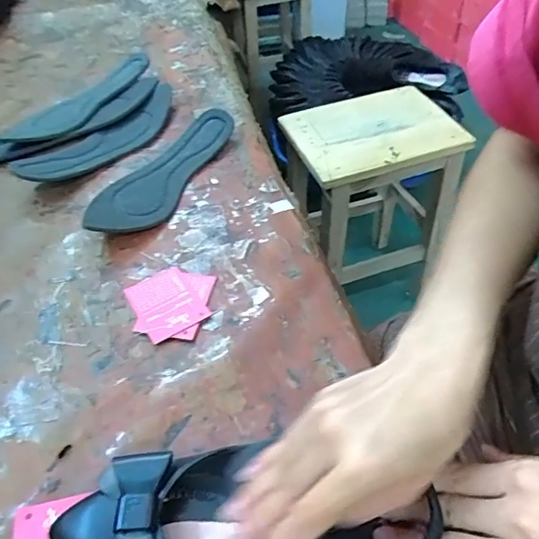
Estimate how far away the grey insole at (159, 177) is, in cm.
54.0
